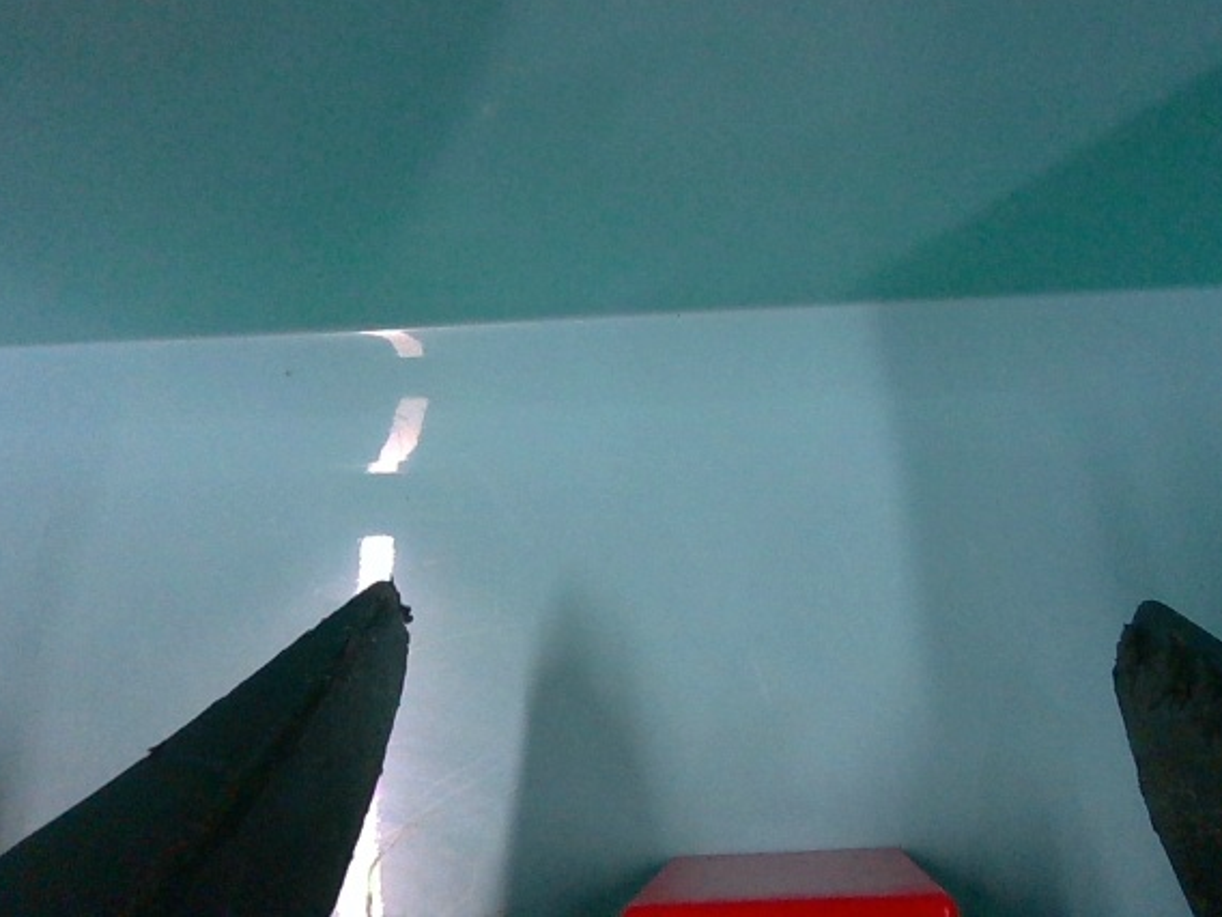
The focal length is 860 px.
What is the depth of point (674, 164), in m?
0.11
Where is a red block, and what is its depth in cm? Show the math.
Location: (786, 879)
Edges: (648, 882), (939, 882)
Apparent span = 939 - 648 = 291 px
Real span ≈ 3.1 cm
Distance from the camera = focal length · real span / apparent span = 860 · 3.1 / 291 = 9.2 cm
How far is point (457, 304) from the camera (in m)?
0.14
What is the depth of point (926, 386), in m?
0.13
